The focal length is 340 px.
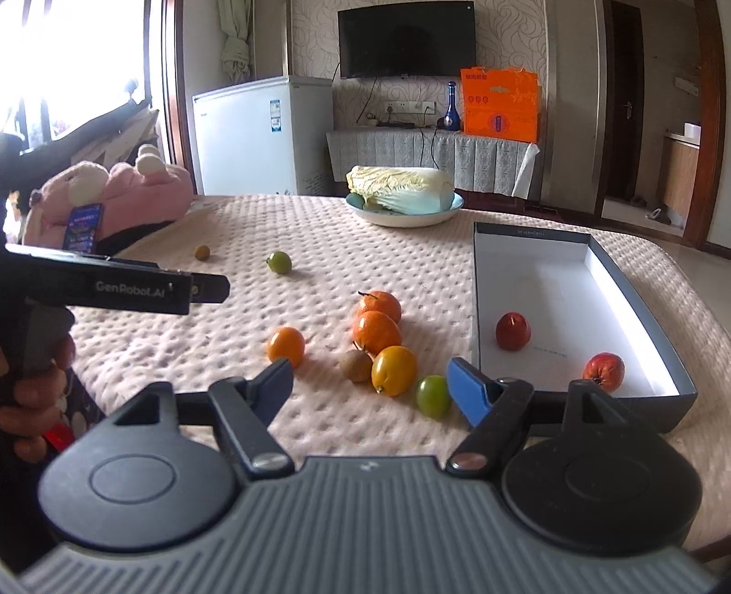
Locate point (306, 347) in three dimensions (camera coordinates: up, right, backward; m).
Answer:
(-0.058, -0.055, -0.286)

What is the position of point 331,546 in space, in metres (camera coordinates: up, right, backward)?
(-0.037, -0.006, -0.037)

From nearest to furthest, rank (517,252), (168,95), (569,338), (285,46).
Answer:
(569,338)
(517,252)
(168,95)
(285,46)

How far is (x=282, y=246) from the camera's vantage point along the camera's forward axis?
0.48 meters

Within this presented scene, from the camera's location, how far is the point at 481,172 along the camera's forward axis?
1.68 metres

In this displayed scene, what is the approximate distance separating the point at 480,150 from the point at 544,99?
25.47 inches

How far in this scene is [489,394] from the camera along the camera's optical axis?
9.3 centimetres

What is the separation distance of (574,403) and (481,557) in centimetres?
5.3

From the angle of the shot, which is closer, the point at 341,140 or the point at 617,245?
the point at 617,245

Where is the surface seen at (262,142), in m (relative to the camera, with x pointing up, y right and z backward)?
(0.826, -0.646, -1.837)

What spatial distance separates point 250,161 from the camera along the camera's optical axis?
1928 mm

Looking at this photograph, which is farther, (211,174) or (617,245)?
(211,174)

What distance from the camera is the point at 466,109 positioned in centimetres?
158.4

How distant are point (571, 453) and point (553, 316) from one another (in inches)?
11.44

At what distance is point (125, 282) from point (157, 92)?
2587 mm

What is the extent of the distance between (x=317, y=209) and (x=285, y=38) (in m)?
2.25

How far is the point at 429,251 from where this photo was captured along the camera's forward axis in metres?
0.45

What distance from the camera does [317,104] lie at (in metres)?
1.94

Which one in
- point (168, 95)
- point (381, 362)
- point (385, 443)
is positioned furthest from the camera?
point (168, 95)

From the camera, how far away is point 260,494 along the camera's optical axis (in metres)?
0.05

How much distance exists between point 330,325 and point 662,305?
0.40 metres

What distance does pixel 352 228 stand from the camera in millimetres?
538
